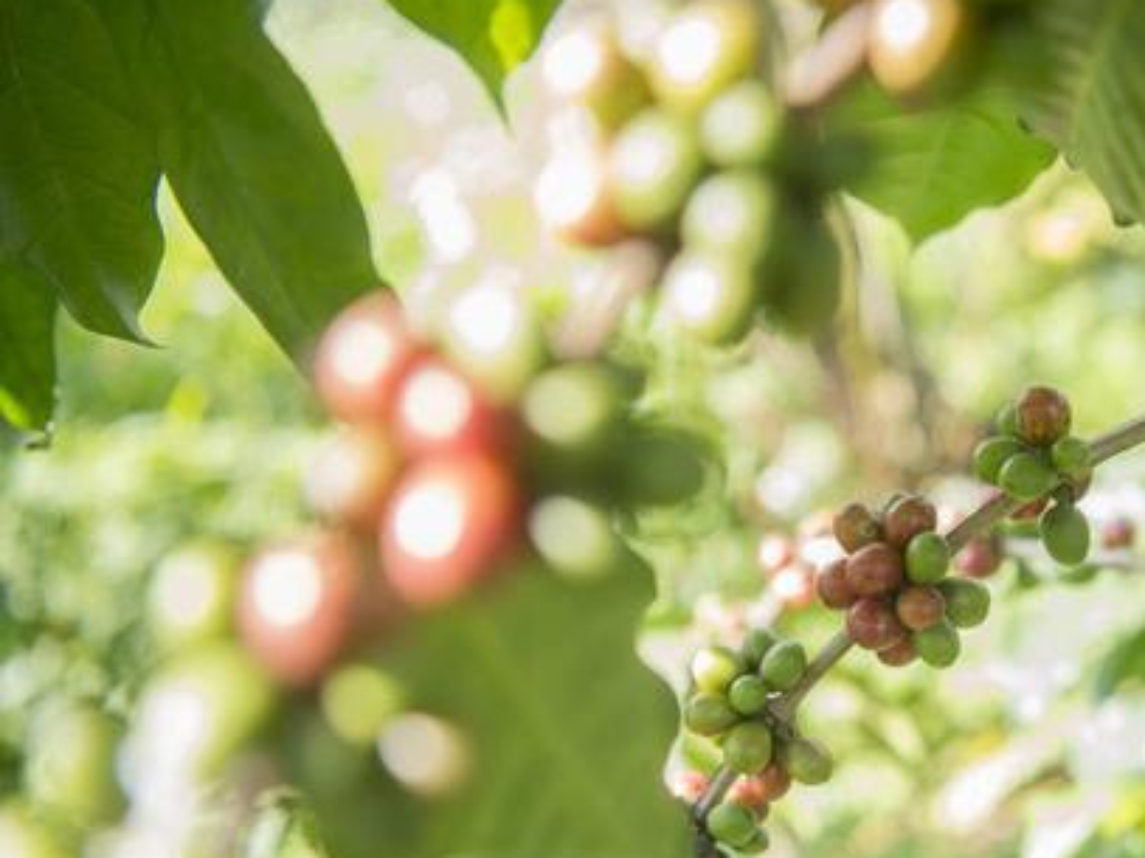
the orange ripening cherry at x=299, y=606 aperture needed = 0.5 inches
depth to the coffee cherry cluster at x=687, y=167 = 11.0 inches
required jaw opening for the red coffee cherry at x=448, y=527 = 0.5 inches
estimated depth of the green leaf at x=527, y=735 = 11.1 inches
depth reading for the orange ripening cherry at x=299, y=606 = 10.5 inches
